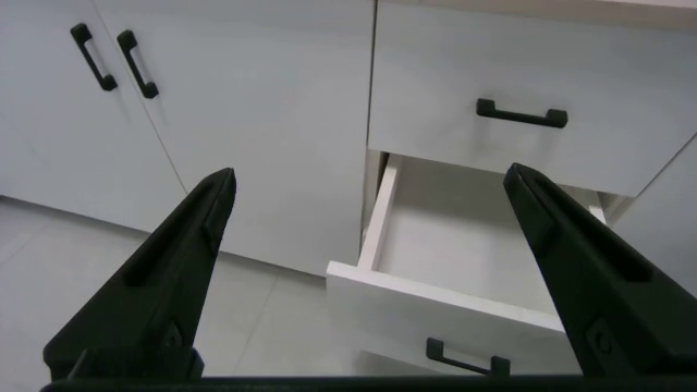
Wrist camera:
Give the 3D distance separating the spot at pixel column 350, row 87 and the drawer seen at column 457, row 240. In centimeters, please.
34.6 cm.
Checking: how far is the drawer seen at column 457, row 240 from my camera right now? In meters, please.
0.649 m.
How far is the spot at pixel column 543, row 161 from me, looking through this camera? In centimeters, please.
48.5 cm.
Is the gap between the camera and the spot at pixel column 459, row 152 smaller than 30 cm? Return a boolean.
False
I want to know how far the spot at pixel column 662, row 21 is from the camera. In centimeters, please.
32.5 cm.
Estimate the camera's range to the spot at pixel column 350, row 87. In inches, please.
18.8 in.
